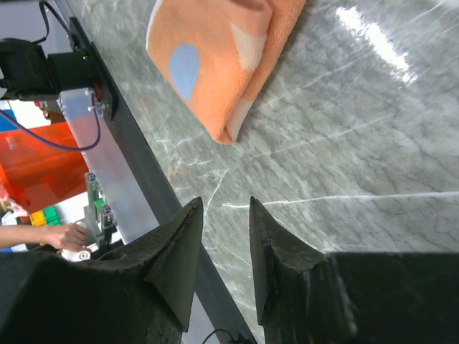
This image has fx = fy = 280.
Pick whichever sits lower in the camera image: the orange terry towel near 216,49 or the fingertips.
the fingertips
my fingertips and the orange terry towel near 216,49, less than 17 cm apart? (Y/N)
Y
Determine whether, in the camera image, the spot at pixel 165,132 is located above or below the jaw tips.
above
